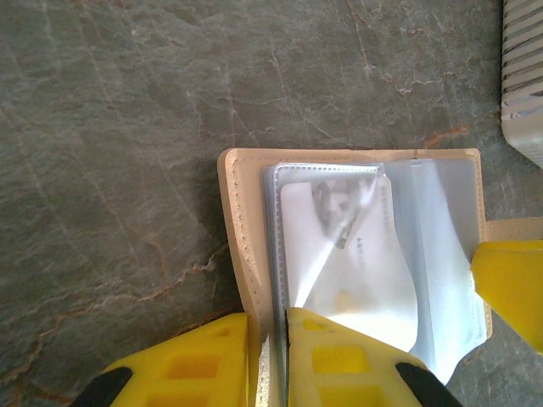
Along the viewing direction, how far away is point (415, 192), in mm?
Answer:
The camera is 141 mm from point (415, 192).
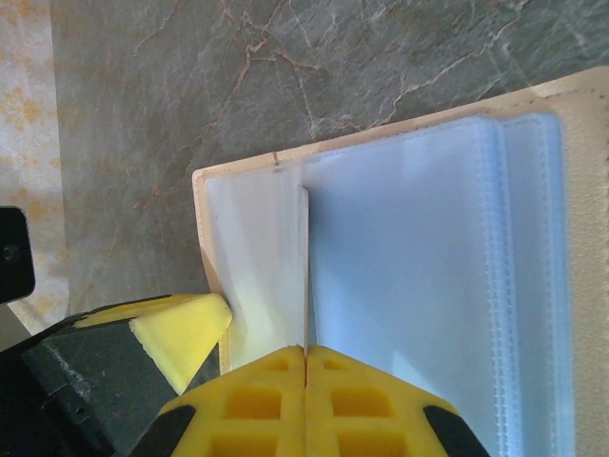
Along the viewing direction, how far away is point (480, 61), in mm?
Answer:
The camera is 87 mm from point (480, 61).
